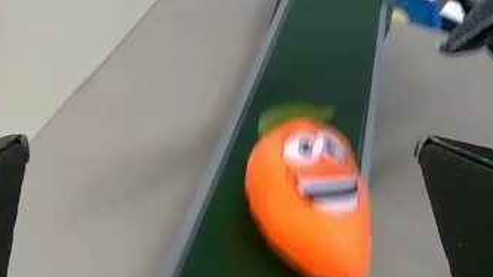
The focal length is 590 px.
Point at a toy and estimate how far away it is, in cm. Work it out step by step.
Position in the image: (308, 208)
Edge pixels: (249, 207), (367, 195)
Size in pixels = sqrt((367 - 249)**2 + (207 - 195)**2) = 119 px
True size ~ 5.7 cm
Depth = focal length * true size / size in pixels = 590 * 5.7 / 119 = 28.3 cm
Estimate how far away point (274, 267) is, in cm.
28.2
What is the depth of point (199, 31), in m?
0.554
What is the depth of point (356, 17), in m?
0.498
